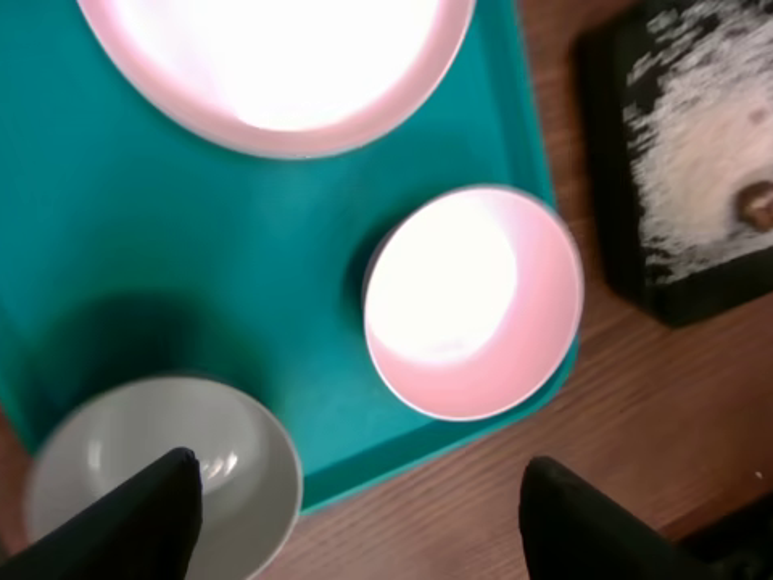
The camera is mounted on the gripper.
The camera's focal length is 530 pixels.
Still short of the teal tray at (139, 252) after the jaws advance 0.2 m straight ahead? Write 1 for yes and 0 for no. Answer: 0
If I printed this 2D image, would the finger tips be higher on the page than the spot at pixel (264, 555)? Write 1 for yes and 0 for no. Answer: 1.
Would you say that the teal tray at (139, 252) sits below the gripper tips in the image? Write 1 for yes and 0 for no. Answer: 0.
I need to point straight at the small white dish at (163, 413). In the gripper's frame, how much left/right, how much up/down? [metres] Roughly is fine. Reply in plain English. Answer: It's 0.10 m to the left and 0.11 m down in the gripper's frame.
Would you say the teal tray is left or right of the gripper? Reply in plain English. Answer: Should be left.
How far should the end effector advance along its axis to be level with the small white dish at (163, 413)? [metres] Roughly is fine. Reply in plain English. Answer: Around 0.15 m forward.
